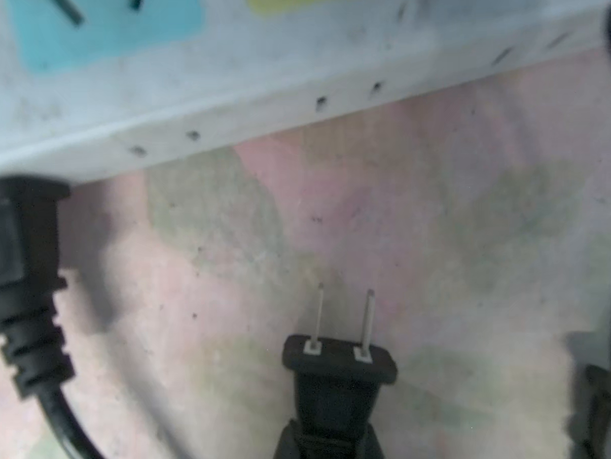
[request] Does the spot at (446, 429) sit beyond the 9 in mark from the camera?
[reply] No.
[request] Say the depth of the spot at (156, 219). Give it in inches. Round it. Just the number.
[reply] 4
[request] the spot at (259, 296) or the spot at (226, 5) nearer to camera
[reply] spot at (226, 5)
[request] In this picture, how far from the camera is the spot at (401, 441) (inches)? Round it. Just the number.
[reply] 4
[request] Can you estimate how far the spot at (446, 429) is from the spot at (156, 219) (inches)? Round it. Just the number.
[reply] 4
